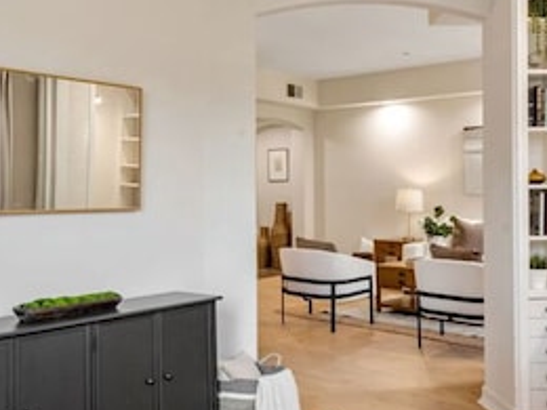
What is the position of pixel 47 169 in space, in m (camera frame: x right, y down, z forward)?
(-1.05, -0.17, 3.27)

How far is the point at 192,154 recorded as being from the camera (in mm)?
3928

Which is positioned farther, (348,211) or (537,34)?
(348,211)

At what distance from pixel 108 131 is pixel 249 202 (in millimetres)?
944

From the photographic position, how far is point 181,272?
3.86m

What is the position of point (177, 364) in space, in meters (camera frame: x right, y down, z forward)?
(-0.46, 0.78, 3.40)

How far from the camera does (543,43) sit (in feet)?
13.0

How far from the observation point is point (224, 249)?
3998mm

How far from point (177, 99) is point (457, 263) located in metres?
2.94

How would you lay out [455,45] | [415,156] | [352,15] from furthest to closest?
[415,156] → [455,45] → [352,15]

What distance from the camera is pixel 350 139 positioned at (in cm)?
1010

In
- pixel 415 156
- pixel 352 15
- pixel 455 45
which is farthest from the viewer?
pixel 415 156

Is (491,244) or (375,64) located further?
(375,64)

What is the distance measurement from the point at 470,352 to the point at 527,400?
6.23 feet

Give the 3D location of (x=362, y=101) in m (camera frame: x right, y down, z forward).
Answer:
(1.26, -1.44, 9.69)

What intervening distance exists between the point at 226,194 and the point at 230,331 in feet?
2.58

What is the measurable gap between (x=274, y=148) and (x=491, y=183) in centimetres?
758

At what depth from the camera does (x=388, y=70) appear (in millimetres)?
9362

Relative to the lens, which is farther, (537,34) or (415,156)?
(415,156)

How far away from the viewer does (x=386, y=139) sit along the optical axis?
967cm

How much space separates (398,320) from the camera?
702 centimetres

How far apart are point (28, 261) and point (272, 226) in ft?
27.2

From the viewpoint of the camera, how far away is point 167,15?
3.77 m
